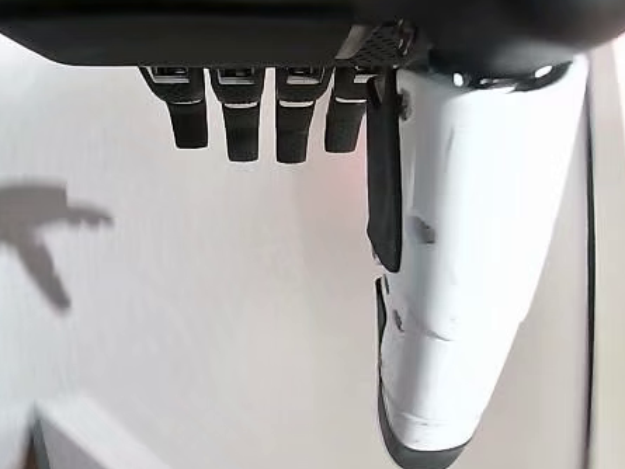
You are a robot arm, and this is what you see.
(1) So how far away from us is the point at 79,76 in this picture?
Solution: The distance between the lens and the point at 79,76 is 604 millimeters.
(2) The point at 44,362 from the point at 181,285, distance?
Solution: The point at 181,285 lies at a distance from the point at 44,362 of about 200 millimeters.
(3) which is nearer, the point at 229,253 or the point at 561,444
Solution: Comparing the point at 229,253 with the point at 561,444, the nearer to the camera is the point at 229,253.
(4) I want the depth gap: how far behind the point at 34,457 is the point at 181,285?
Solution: Seen from the camera, the point at 181,285 lies further off than the point at 34,457 by about 150 millimeters.
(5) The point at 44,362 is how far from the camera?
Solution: The distance between the lens and the point at 44,362 is 542 millimeters.
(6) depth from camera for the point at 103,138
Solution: From where the picture was taken, the point at 103,138 is about 618 millimeters away.
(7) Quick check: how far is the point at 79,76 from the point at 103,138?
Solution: As the crow flies, the point at 79,76 to the point at 103,138 is 94 millimeters.
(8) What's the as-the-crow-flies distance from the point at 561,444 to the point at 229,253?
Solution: Going straight from the point at 561,444 to the point at 229,253 covers 1104 millimeters.
